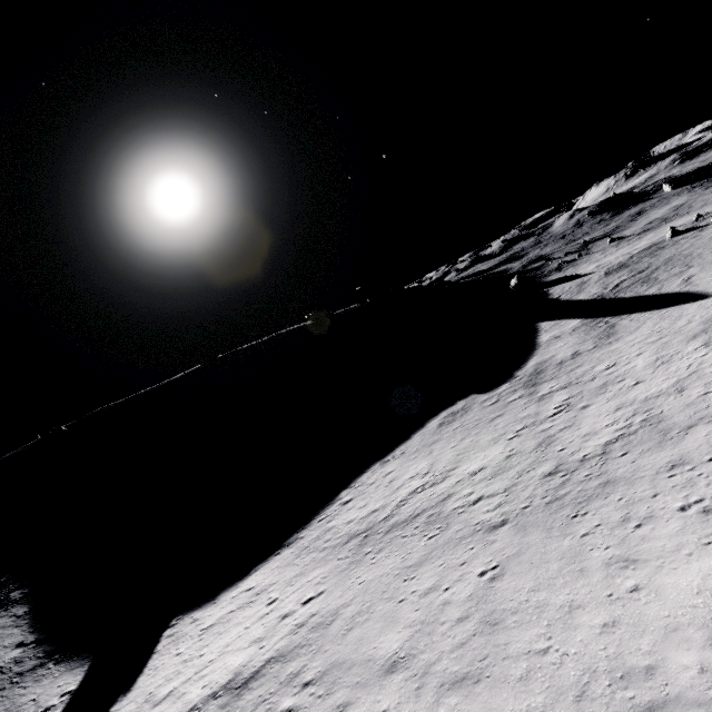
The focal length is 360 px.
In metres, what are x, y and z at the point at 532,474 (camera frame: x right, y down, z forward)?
(8.49, 5.70, 17.14)

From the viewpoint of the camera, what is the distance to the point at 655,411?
17.1 metres

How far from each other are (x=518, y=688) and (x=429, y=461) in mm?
17252

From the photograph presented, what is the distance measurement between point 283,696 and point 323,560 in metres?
8.57

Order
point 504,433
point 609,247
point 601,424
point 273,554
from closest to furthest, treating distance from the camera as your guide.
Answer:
point 601,424 < point 504,433 < point 273,554 < point 609,247

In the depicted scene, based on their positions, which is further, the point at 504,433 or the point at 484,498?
the point at 504,433

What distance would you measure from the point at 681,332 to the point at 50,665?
160ft

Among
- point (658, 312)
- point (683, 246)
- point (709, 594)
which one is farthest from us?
point (683, 246)

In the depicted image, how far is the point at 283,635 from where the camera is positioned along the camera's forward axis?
16.0 metres

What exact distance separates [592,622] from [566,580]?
5.21 ft

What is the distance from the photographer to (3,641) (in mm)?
27875

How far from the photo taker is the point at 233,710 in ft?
43.5

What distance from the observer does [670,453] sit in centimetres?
1368

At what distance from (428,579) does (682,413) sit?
1331 cm

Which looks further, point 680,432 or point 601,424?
point 601,424

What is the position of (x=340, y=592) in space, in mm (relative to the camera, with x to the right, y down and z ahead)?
(-701, 11040, 16625)

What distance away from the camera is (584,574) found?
10.5 m

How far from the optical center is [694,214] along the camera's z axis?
61281 mm

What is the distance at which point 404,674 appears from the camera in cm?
1052

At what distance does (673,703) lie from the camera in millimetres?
6836

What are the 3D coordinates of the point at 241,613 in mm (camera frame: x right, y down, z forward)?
(-6586, 14876, 20562)

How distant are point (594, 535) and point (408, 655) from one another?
23.3ft

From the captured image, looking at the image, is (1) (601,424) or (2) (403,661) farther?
(1) (601,424)
